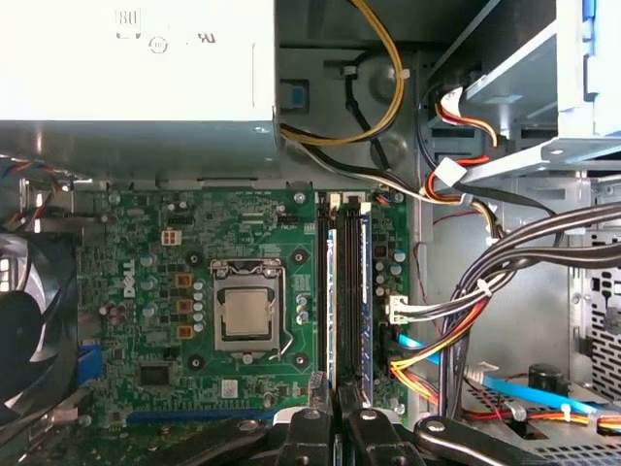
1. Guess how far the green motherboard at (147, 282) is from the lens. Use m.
0.266 meters
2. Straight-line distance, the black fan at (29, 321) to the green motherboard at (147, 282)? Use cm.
8.7 centimeters
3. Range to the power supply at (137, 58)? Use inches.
5.3 inches
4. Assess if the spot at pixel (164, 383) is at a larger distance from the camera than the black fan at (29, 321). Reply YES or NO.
YES
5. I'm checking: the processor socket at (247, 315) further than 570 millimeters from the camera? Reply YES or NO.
NO
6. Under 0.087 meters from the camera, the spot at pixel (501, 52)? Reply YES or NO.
NO
